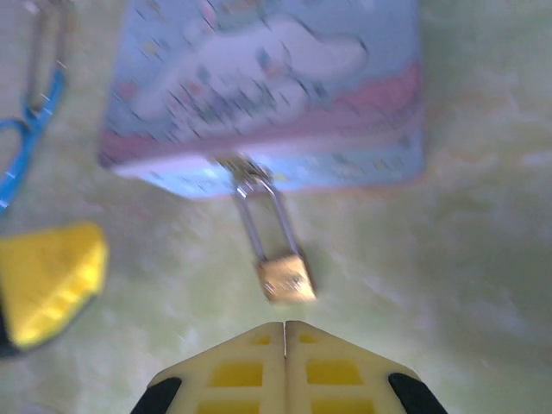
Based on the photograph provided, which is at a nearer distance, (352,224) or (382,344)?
(382,344)

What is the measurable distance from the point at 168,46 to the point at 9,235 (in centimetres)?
29.2

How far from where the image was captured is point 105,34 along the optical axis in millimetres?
359

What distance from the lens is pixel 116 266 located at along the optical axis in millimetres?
268

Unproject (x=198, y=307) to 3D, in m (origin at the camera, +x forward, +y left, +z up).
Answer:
(0.227, 0.054, -0.068)

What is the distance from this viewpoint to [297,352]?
7.3 centimetres

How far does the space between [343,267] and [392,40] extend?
0.118 m

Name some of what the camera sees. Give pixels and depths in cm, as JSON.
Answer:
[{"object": "padlock", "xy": [285, 278], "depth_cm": 18.7}, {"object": "cartoon tin", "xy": [259, 86], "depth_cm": 15.5}]

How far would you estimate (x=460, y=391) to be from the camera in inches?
6.12

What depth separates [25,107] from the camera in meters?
0.387

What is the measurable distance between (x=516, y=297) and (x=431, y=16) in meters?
0.169

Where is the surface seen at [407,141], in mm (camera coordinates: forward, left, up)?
(140, -54, 27)

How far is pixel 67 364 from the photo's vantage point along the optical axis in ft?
0.868

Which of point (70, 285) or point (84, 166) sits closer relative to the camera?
point (70, 285)

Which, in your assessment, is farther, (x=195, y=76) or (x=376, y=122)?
(x=195, y=76)

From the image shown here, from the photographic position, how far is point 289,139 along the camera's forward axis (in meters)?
0.140

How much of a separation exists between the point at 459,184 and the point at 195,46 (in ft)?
0.523

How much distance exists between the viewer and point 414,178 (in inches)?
7.37
